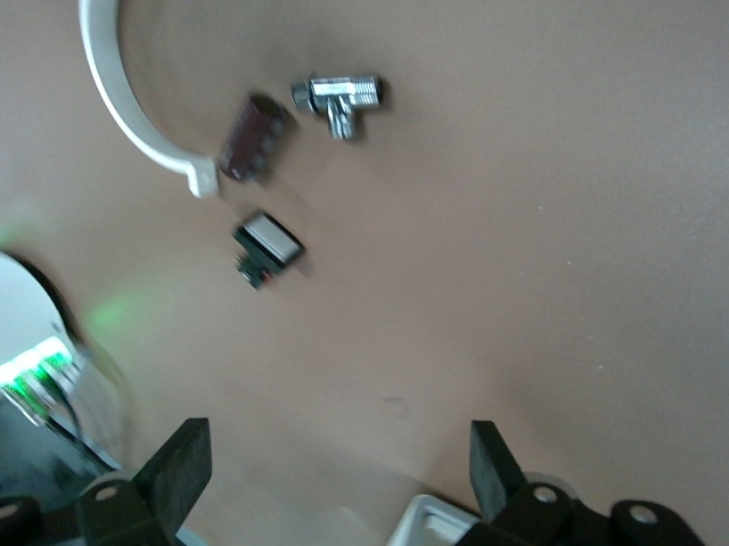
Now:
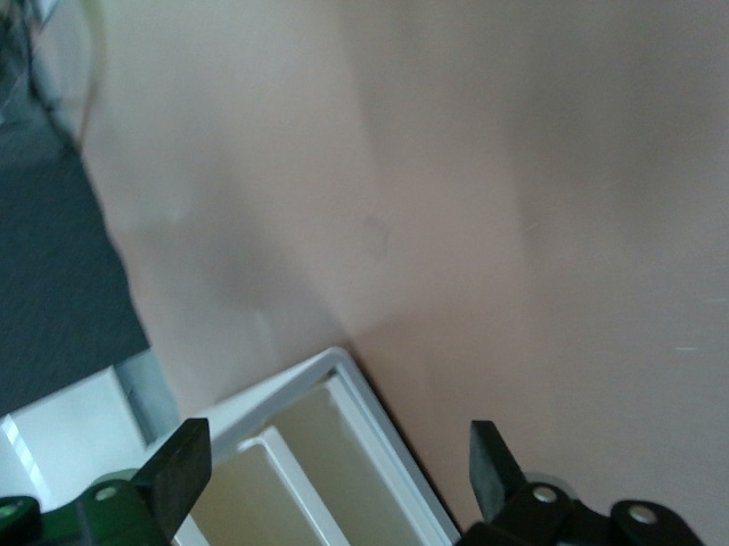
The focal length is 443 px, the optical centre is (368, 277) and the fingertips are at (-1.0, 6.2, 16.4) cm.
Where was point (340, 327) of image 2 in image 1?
[410, 479]
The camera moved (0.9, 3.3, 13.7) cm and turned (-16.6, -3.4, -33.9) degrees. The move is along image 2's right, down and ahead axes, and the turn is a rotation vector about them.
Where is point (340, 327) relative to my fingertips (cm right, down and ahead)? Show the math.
In image 1: (410, 479)
Lens distortion: small, but the shift is too small to rely on once the turn is undone
Estimated depth ≈ 35.2 cm
Right of the camera = (x - centre x) · depth / focal length = (340 - 368) · 35.2 / 443 = -2.2 cm
Down from the camera = (y - centre y) · depth / focal length = (327 - 277) · 35.2 / 443 = 4.0 cm
Offset = (right, down, depth) - fingertips = (-2.2, 4.0, 35.2) - (-1.0, 6.2, 16.4) = (-1.2, -2.2, 18.8) cm
Between the fingers? no
